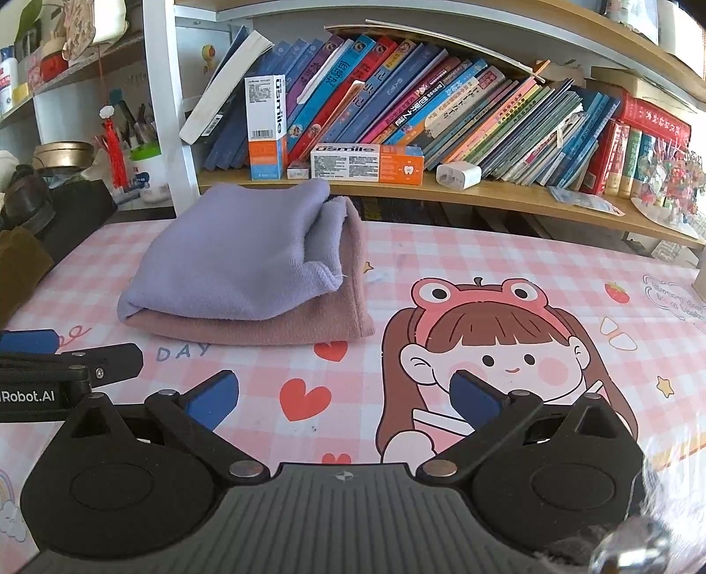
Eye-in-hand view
Hey, which is nearer the camera, pixel [568, 283] or pixel [236, 315]?
Answer:
pixel [236, 315]
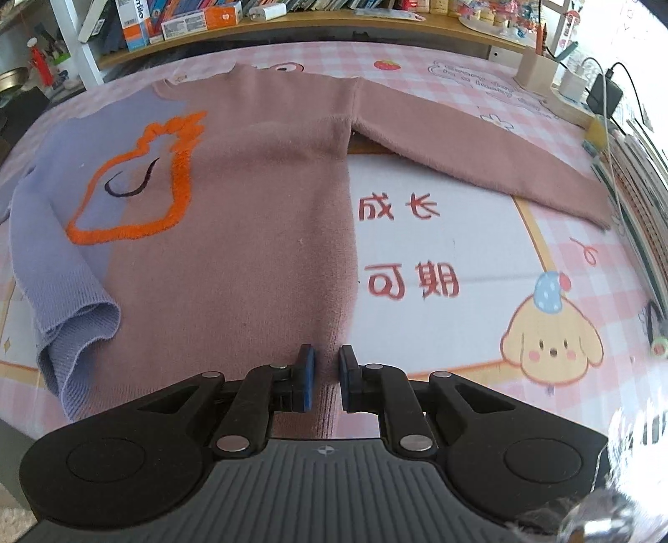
Hey, which is nearer the camera, pixel [130, 355] or pixel [167, 242]?
Answer:
pixel [130, 355]
